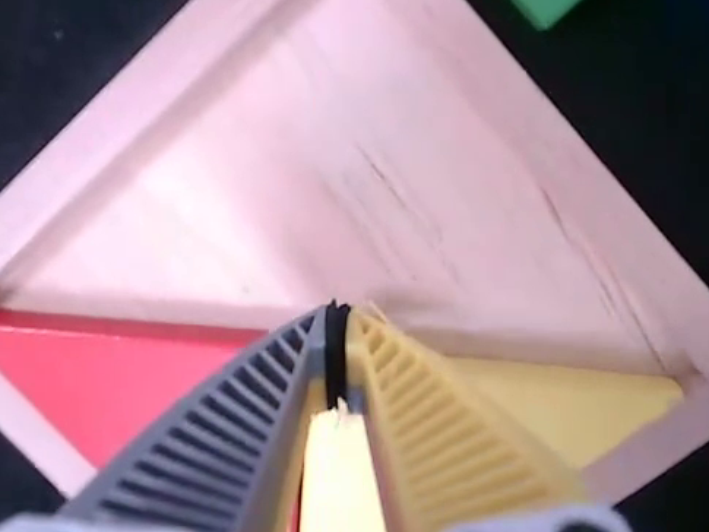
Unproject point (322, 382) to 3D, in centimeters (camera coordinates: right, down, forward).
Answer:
(-0.6, 2.0, 11.8)

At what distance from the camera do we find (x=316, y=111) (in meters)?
0.126

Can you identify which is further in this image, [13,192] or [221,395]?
[13,192]

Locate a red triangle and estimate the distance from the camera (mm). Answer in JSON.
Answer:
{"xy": [95, 373], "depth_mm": 144}

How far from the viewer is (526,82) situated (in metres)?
0.122

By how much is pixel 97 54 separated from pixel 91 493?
8.3cm

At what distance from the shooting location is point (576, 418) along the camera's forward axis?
0.456 feet

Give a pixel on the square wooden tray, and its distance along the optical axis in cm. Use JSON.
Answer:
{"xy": [547, 160], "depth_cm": 12.5}

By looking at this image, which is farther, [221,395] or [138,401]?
[138,401]

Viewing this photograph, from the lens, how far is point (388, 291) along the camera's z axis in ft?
0.437

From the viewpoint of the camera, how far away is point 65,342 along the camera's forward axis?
143mm

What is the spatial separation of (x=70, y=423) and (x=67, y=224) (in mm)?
45

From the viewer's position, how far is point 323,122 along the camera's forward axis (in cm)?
12.6

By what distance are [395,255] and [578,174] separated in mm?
38

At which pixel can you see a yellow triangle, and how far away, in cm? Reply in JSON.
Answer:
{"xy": [576, 401], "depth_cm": 13.8}

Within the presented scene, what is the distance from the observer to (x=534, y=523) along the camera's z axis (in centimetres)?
7.6

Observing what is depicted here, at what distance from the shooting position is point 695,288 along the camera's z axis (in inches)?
5.10

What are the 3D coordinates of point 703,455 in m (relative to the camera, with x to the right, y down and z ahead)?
(0.073, 0.039, 0.140)

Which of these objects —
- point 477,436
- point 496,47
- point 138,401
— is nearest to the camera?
point 477,436
